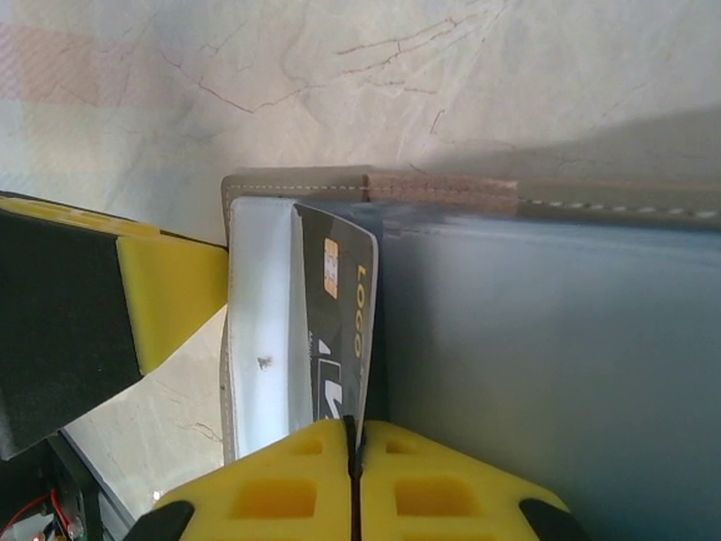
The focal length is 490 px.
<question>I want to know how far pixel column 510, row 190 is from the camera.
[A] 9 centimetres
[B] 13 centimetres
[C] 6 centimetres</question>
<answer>A</answer>
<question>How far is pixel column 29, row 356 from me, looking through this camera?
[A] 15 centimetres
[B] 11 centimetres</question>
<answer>B</answer>
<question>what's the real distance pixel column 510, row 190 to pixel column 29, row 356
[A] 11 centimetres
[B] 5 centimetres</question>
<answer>A</answer>
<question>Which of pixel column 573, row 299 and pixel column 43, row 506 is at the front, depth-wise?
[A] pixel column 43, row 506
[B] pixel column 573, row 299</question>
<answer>B</answer>
